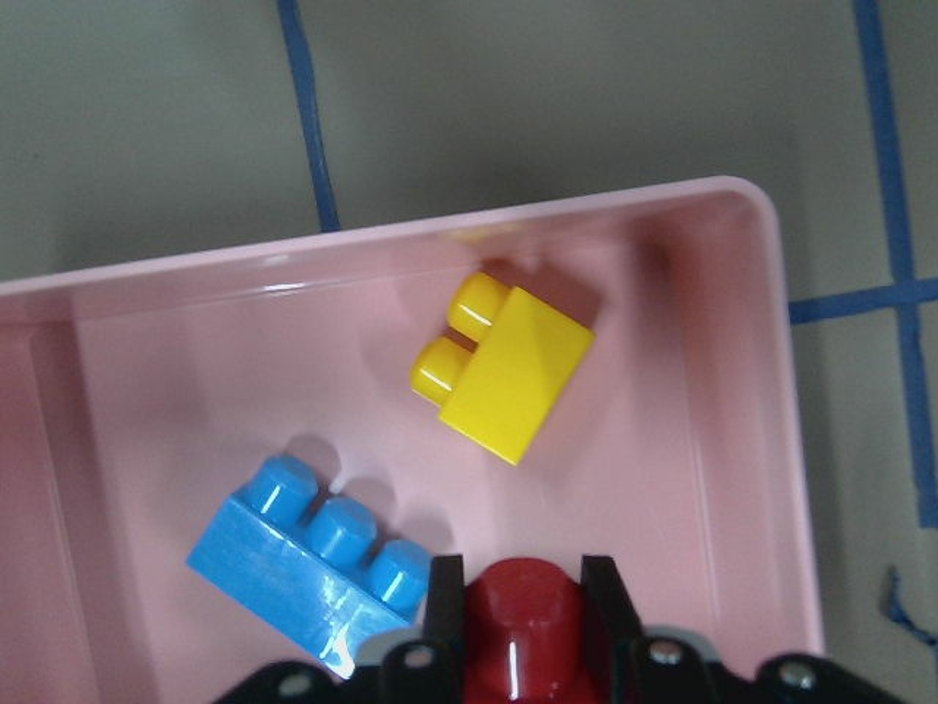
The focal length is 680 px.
side-to-side offset of the blue block from fingertips
(Unit: metres)
=> 0.086 m left
